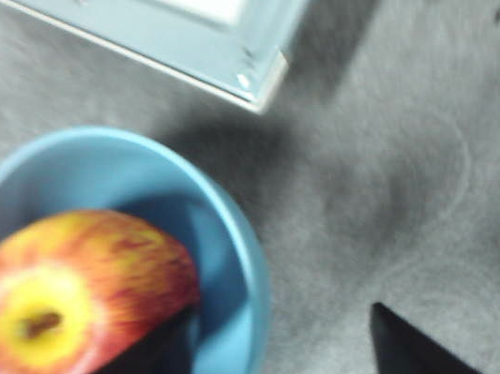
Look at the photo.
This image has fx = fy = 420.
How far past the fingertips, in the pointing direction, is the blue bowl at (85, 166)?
Around 5.6 centimeters forward.
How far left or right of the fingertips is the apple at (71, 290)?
About 6.5 centimeters left, I think.
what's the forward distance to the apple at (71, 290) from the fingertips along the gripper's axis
0.8 centimeters along the approach axis.
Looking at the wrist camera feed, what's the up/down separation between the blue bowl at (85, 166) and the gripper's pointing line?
I'd say 3.1 centimeters up.
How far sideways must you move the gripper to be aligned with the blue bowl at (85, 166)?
For the blue bowl at (85, 166): 7.6 centimeters left.
